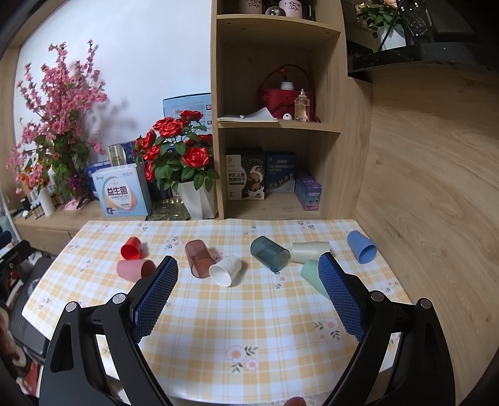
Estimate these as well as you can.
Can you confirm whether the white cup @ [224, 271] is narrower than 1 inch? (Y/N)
N.
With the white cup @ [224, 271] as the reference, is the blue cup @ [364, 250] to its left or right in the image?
Right.
